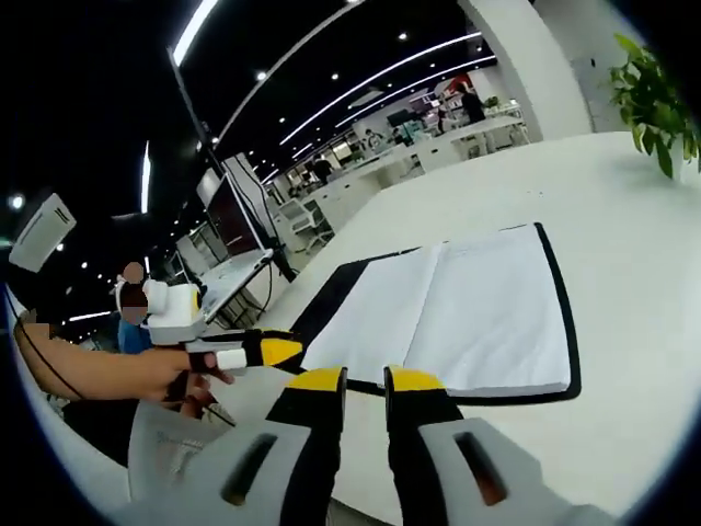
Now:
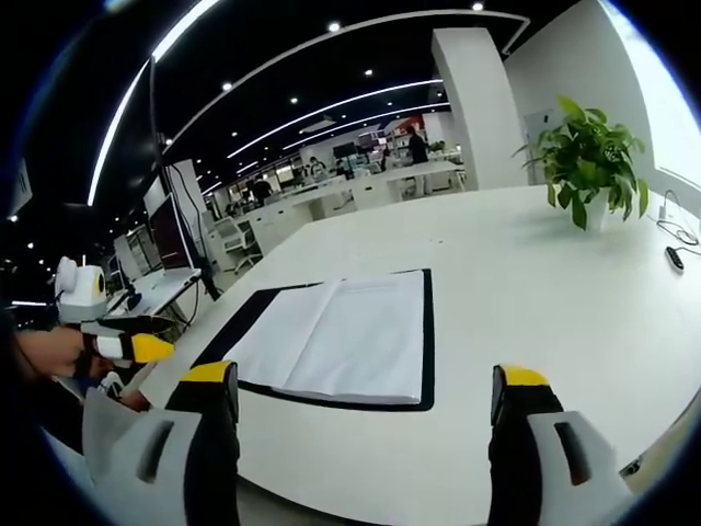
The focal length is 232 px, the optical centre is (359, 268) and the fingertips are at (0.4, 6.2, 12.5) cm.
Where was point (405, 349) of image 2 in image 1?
[545, 320]
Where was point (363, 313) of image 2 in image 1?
[482, 279]
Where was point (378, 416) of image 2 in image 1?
[522, 411]
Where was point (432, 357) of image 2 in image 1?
[572, 328]
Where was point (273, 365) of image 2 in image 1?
[377, 355]
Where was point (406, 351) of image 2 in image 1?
[547, 322]
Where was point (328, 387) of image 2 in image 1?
[458, 380]
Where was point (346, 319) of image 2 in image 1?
[463, 287]
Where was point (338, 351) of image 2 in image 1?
[464, 329]
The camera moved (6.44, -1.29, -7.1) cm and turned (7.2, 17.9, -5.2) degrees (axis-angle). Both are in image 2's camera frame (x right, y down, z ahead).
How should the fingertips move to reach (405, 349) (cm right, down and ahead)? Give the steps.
In image 1: (545, 320)
Lens distortion: too large to triangulate
Estimated depth ≈ 29.4 cm
Right of the camera ≈ 6.2 cm
Down from the camera ≈ 10.9 cm
Offset = (right, down, depth) − fingertips = (6.2, 10.9, 29.4) − (0.4, 6.2, 12.5) = (5.8, 4.7, 16.9) cm
Would closing now pinch that exact spot? no
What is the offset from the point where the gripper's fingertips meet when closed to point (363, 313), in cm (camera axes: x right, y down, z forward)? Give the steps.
In image 1: (482, 279)
Lens distortion: too large to triangulate
Estimated depth ≈ 39.3 cm
Right of the camera = (x − centre x) × depth / focal length = (363 − 359) × 39.3 / 232 = 0.7 cm
Down from the camera = (y − centre y) × depth / focal length = (313 − 268) × 39.3 / 232 = 7.6 cm
Offset = (right, down, depth) − fingertips = (0.7, 7.6, 39.3) − (0.4, 6.2, 12.5) = (0.3, 1.4, 26.8) cm
Would closing now pinch that exact spot? no
